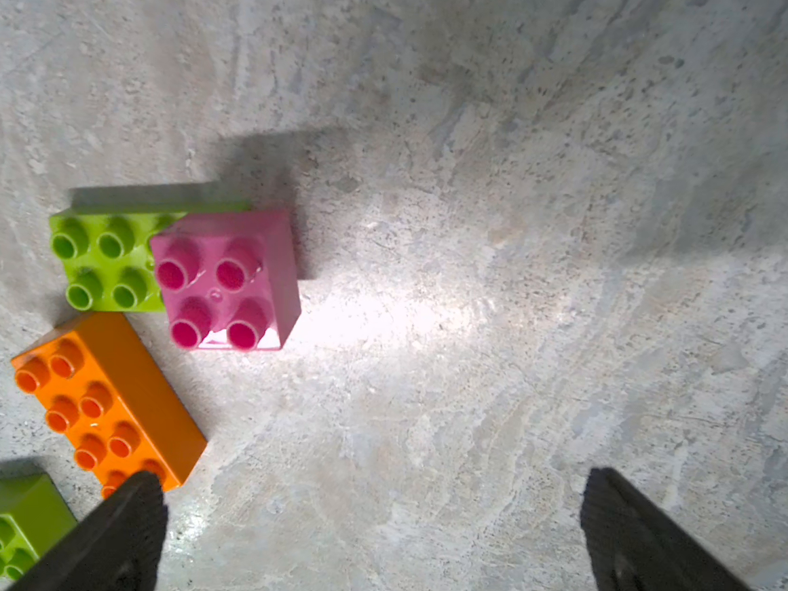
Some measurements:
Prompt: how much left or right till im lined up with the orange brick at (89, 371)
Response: 93 mm to the left

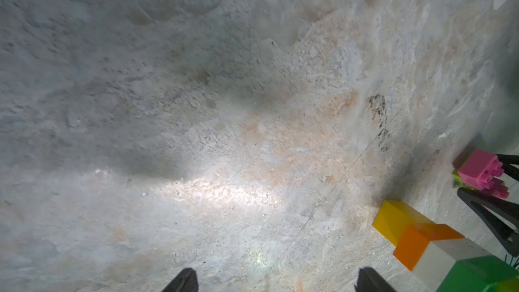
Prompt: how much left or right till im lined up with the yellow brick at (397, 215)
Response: 120 mm to the right

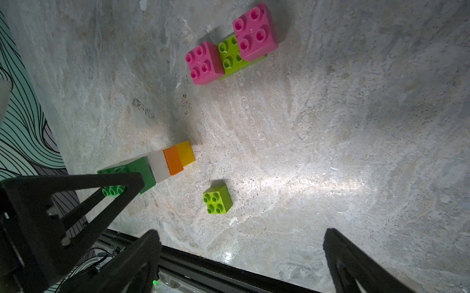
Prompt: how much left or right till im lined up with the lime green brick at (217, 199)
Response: 30 mm to the left

